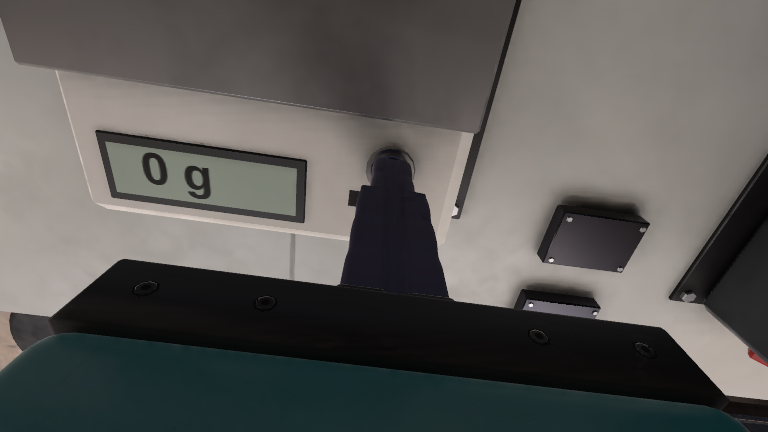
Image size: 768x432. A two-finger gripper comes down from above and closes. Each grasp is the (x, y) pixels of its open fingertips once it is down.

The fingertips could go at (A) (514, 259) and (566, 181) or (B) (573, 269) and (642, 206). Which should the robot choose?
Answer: B

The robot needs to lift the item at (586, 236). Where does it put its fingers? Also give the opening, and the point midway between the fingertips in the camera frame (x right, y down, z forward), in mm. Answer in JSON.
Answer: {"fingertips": [[571, 269], [606, 199]], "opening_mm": 78, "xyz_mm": [193, 19, 328]}

